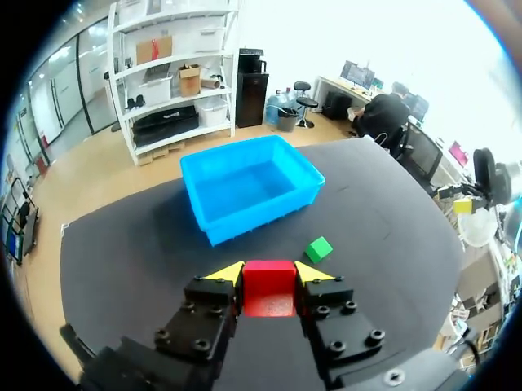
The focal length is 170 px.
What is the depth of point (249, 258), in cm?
26.1
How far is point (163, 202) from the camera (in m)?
0.308
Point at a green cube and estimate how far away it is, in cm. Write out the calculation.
Position in the image: (318, 248)
Endpoints: (307, 258), (328, 242)
Size in pixels = sqrt((328 - 307)^2 + (258 - 242)^2) = 26 px
Physical size: about 4.2 cm
Distance from the camera = focal length * physical size / size in pixels = 170 * 4.2 / 26 = 27.5 cm
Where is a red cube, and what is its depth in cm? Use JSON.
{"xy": [268, 287], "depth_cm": 9.1}
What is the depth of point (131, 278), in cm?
19.5
